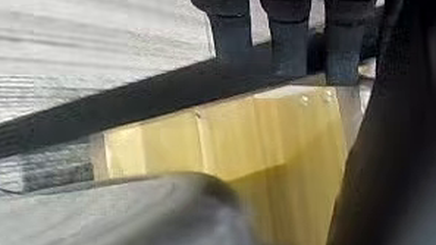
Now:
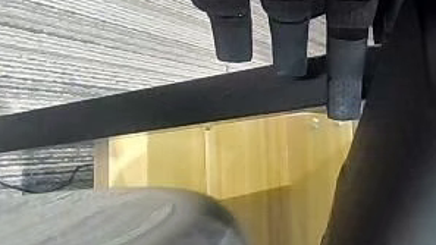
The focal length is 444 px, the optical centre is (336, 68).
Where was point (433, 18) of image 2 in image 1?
on the gripper
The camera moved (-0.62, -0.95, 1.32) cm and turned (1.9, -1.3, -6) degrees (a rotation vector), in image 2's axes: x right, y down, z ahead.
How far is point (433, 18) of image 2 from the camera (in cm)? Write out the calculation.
Same point in image 1: it moves with the camera, so can't triangulate
Estimated depth ≈ 6.2 cm
